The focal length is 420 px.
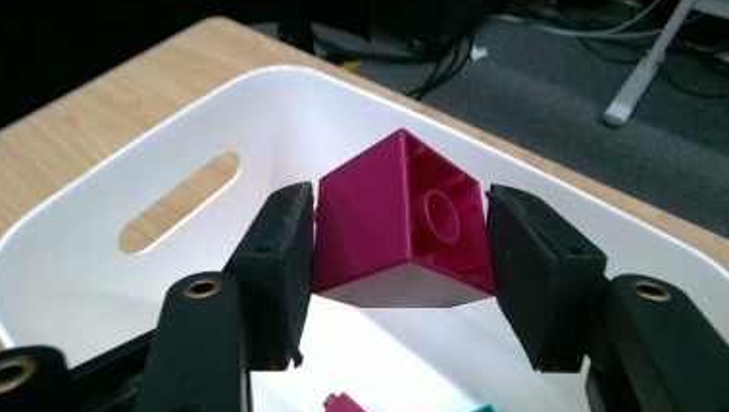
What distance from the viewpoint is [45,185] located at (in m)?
0.383

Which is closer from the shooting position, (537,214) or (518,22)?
(537,214)

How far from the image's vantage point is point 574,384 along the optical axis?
25.3 cm

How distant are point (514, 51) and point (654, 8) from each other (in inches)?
22.78

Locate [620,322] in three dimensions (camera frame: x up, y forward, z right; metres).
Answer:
(-0.018, 0.065, 0.040)

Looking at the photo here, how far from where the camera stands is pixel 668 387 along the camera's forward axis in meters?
0.050

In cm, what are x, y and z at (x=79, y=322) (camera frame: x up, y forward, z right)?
(-5.5, 19.7, -13.4)

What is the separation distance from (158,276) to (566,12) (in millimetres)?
2065

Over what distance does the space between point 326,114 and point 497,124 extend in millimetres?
1274

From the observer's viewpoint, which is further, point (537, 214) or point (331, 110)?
point (331, 110)

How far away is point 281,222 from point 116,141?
41.0 cm

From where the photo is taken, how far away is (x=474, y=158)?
0.663 ft

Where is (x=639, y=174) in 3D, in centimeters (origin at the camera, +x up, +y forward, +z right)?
(9.7, 126.5, 84.1)

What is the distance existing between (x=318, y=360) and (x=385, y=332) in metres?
0.049

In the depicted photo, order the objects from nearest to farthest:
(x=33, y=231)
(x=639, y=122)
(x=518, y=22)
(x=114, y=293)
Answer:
(x=33, y=231)
(x=114, y=293)
(x=639, y=122)
(x=518, y=22)

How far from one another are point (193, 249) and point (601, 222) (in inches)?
8.86

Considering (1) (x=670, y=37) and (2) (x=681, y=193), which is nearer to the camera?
(2) (x=681, y=193)

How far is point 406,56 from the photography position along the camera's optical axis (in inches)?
64.74

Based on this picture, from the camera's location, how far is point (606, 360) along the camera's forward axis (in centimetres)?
7.1

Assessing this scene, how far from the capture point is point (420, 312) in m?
0.294

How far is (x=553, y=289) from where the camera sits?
74mm

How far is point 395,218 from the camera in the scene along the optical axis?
3.50 inches

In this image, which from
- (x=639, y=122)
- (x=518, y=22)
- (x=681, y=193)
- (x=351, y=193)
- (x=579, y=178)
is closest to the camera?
(x=351, y=193)
